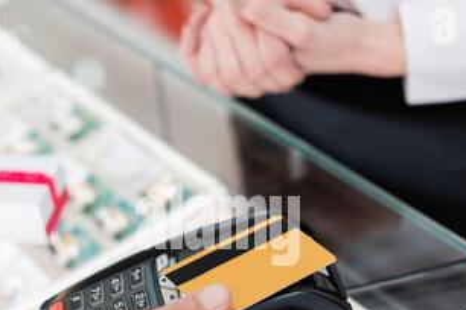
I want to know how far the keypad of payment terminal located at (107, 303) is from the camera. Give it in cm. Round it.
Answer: 73 cm
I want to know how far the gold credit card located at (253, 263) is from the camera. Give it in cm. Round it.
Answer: 72 cm
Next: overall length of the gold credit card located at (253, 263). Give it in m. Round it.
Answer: 0.10 m
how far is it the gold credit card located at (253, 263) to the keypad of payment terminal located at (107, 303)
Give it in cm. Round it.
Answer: 9 cm
